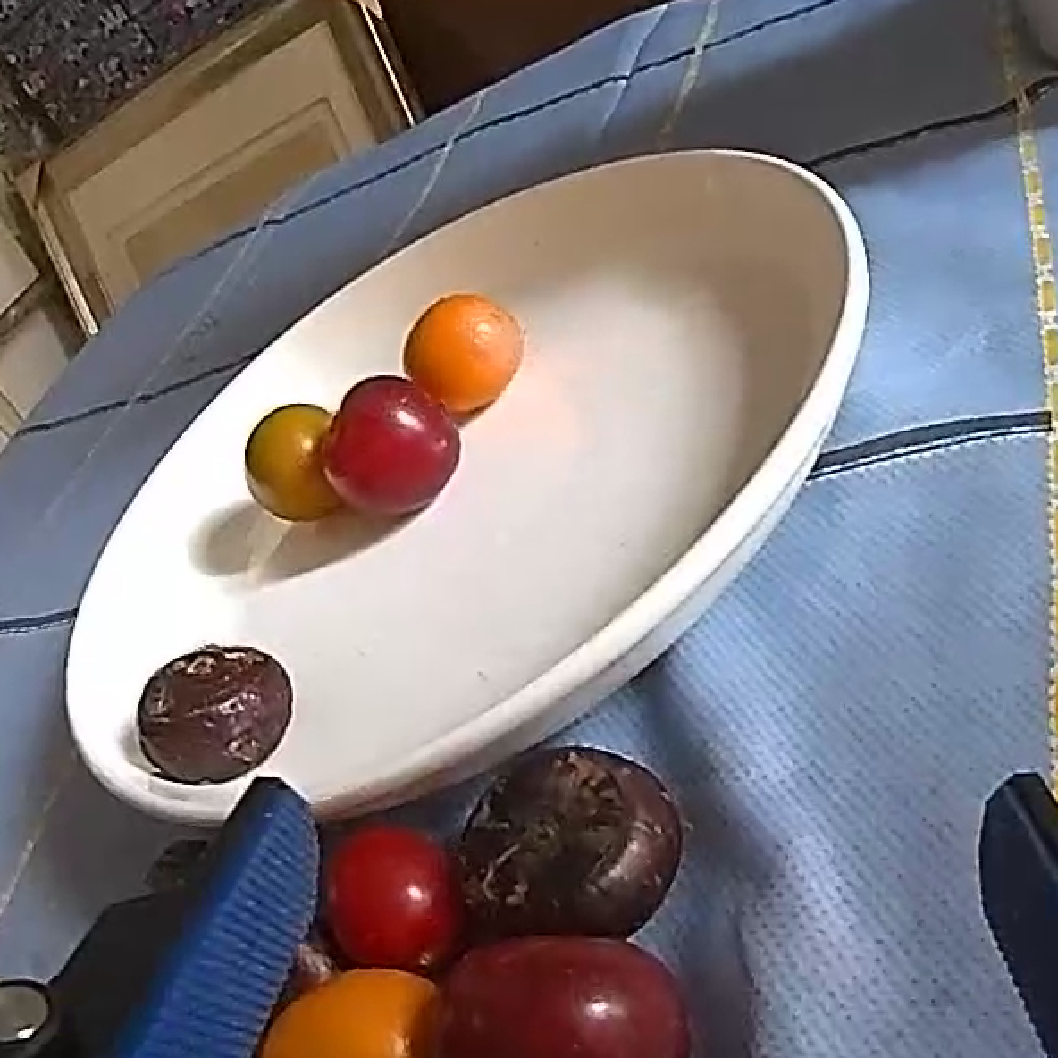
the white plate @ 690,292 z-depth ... 336 mm
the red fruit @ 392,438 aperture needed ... 38 mm
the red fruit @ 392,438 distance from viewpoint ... 302 mm
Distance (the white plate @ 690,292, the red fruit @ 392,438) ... 103 mm
